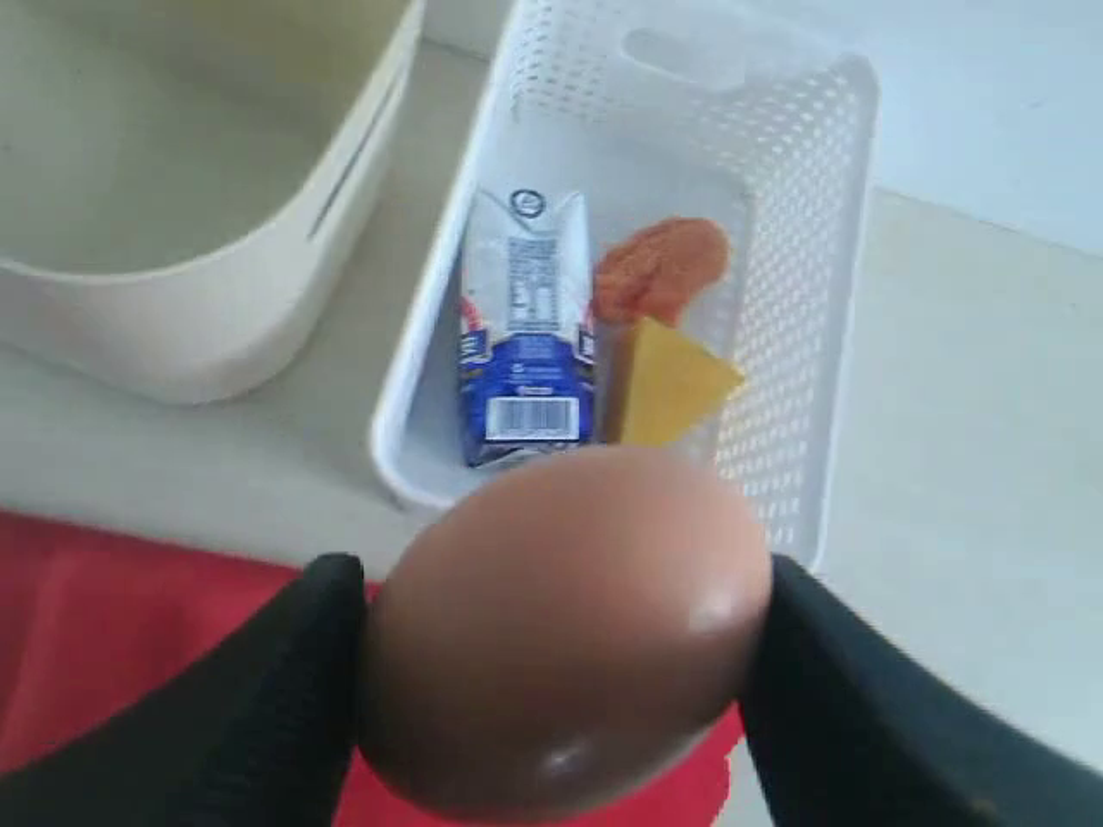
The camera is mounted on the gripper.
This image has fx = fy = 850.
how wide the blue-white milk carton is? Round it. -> 5 cm.
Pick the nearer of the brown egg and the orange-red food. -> The brown egg.
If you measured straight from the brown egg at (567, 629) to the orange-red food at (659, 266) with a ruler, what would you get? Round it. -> 28 cm.
